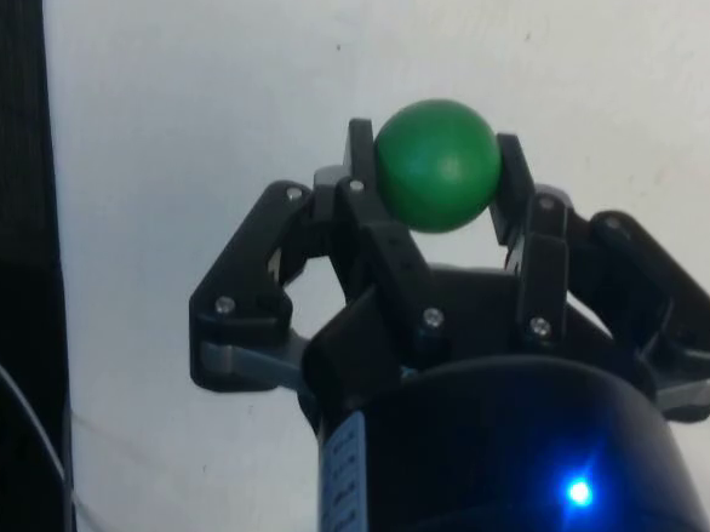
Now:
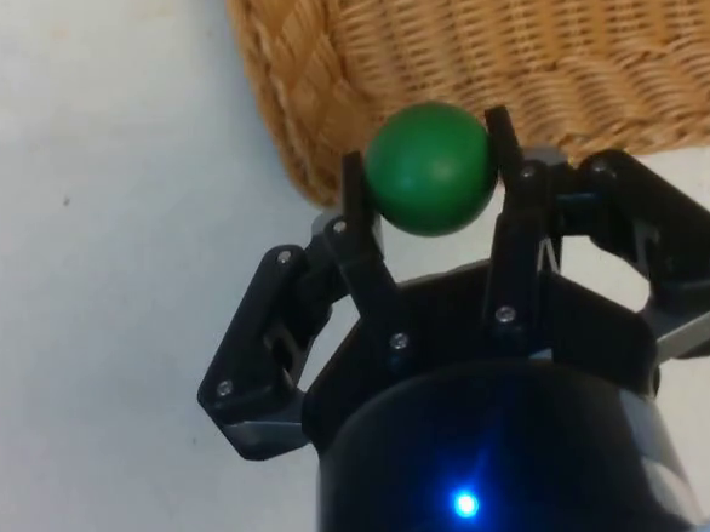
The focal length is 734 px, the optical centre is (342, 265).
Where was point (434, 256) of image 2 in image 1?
out of view
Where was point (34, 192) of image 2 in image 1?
out of view
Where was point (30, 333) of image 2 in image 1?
out of view
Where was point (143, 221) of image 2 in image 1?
out of view
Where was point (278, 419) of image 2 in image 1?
moved
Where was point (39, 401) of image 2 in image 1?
out of view
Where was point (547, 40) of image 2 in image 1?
out of view
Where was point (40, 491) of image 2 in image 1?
[137, 42]
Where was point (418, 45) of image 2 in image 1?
out of view
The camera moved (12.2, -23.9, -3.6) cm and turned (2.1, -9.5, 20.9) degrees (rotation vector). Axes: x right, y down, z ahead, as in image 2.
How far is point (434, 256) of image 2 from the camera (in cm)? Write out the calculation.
Match in image 1: out of view, so can't triangulate
Depth by eye ~ 41.5 cm
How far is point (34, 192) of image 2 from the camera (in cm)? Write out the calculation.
Match in image 1: out of view, so can't triangulate
Depth by eye ~ 40.1 cm
